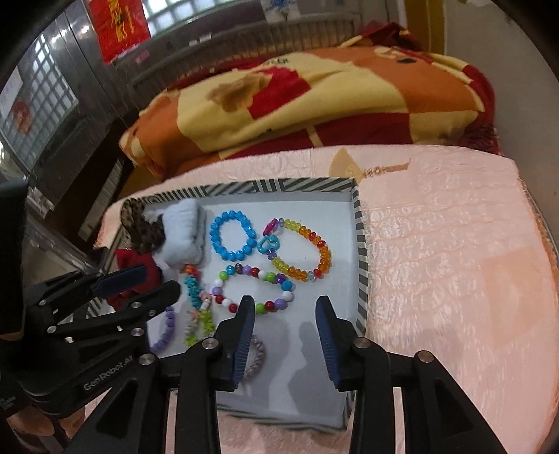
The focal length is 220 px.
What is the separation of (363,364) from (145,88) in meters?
0.70

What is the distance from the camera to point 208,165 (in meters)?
0.27

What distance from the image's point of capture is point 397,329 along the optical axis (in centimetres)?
16.0

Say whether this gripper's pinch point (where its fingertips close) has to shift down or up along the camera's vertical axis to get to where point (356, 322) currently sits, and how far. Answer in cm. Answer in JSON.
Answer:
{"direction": "down", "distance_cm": 2.1}

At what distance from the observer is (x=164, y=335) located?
0.19m

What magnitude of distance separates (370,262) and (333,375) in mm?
146

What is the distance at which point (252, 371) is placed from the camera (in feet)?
0.54

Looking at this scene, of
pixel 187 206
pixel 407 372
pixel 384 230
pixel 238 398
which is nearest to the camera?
pixel 407 372

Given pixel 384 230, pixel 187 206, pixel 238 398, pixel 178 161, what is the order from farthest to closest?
pixel 178 161 → pixel 187 206 → pixel 384 230 → pixel 238 398

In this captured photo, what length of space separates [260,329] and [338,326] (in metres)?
0.11

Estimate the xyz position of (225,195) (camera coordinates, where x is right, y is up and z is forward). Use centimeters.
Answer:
(-6.9, 6.4, 25.4)

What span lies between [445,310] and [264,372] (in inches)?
7.00

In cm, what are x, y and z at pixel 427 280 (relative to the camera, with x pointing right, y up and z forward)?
(14.1, -3.2, 17.3)

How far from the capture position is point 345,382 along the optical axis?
0.06 m

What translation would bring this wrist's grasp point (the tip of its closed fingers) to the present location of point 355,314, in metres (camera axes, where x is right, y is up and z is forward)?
(0.058, -0.016, 0.029)

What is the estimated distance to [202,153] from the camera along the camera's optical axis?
28.6 cm

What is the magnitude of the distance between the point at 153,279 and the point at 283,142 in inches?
9.45

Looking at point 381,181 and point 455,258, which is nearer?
point 455,258

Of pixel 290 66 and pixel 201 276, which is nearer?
pixel 201 276

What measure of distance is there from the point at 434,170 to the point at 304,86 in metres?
0.20

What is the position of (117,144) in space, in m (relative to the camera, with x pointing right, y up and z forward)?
(-0.501, 0.313, 0.458)

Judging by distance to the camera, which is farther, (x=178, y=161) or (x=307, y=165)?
(x=178, y=161)

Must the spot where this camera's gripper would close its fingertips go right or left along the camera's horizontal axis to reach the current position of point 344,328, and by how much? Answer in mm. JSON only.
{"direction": "right", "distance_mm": 27}

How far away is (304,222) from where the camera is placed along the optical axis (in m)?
0.23

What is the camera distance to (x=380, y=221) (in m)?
0.21

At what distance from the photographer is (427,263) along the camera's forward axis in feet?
0.59

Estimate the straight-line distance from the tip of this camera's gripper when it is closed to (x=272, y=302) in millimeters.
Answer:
62
